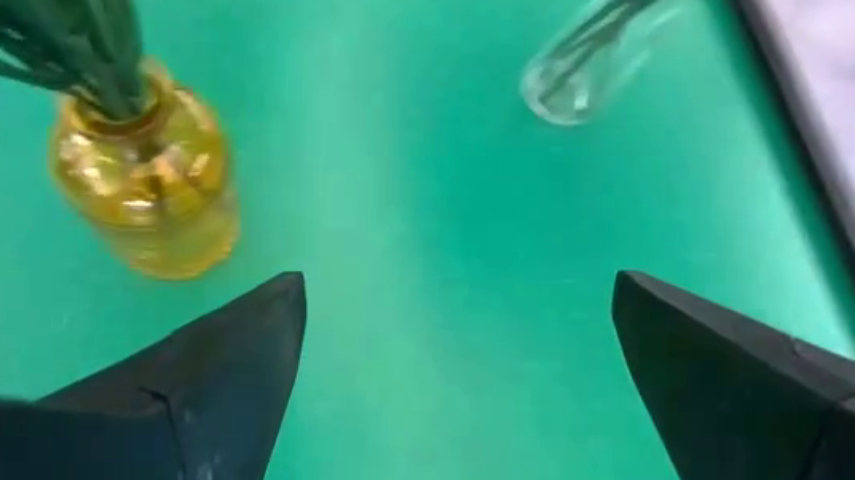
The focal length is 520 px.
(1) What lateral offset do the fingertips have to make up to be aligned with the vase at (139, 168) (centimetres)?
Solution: left by 10.2
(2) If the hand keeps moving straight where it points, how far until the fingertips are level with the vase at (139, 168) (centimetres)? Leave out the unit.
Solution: 7.1
